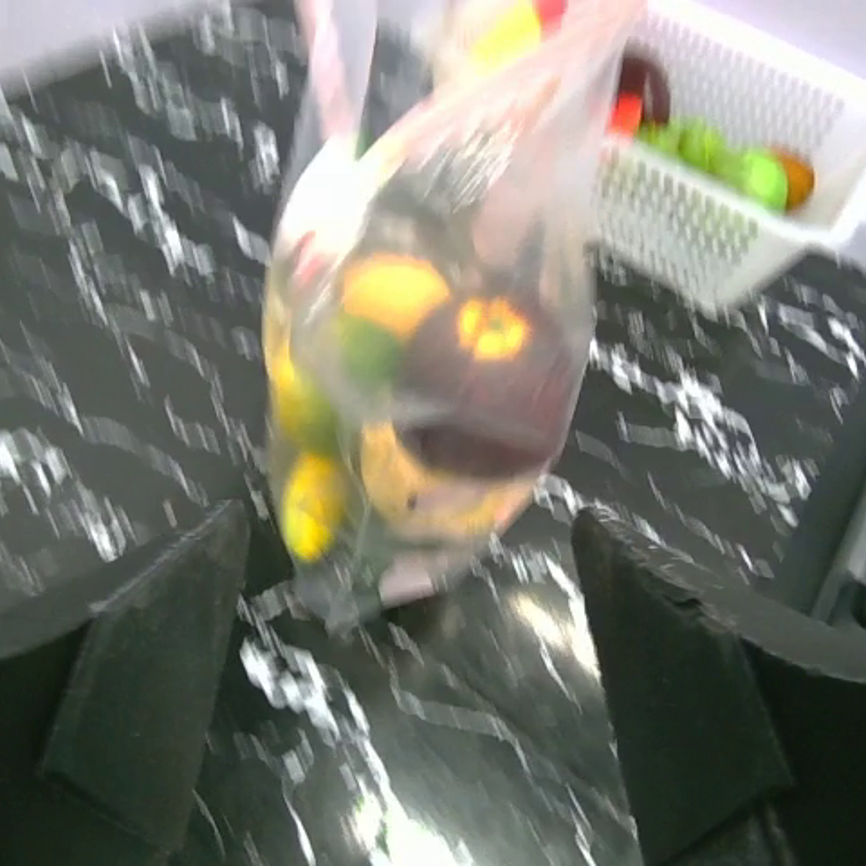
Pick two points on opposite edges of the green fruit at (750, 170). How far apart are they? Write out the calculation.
True size ≈ 5.4 cm
Opposite edges: (723, 157), (787, 189)
Size in pixels = sqrt((787 - 723)^2 + (189 - 157)^2) = 72 px
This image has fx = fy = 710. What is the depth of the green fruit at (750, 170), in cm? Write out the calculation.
Depth = focal length * true size / size in pixels = 710 * 5.4 / 72 = 53.3 cm
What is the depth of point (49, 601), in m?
0.09
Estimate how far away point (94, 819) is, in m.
0.08
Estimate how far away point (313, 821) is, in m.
0.31
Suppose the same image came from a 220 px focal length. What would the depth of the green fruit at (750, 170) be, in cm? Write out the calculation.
Depth = focal length * true size / size in pixels = 220 * 5.4 / 72 = 16.5 cm
